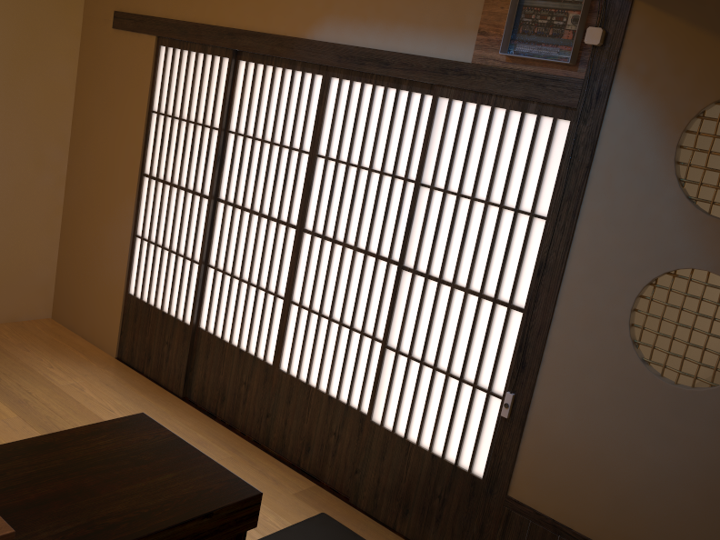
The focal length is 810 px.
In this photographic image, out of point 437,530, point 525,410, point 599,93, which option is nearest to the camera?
point 599,93

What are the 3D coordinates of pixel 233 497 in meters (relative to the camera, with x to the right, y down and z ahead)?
(-0.30, 0.53, 1.87)

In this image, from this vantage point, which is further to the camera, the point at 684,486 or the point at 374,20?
the point at 374,20

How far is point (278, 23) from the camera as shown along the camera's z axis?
3.99 m

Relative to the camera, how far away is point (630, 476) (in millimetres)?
3001

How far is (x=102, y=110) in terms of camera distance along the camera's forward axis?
5.00 meters

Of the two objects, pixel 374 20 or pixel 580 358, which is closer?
pixel 580 358

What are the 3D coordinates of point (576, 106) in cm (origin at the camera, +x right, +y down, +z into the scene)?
(81, -61, 304)

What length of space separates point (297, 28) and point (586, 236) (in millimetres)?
1780

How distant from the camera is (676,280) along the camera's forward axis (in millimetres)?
4512

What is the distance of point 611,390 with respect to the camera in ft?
9.94

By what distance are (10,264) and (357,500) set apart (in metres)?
2.87

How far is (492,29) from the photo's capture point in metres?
3.25

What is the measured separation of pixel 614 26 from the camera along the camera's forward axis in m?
2.94

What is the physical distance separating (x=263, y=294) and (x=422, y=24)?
11.4 ft

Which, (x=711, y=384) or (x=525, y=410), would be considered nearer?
(x=711, y=384)

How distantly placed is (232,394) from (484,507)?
5.39ft

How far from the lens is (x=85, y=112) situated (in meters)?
5.12

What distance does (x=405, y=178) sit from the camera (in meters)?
3.62

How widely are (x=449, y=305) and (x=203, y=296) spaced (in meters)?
1.67

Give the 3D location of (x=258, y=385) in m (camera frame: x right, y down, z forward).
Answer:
(-0.54, 0.62, 4.30)

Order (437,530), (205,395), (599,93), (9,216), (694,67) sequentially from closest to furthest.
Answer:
(694,67)
(599,93)
(437,530)
(205,395)
(9,216)

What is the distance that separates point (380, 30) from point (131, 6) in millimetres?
1918
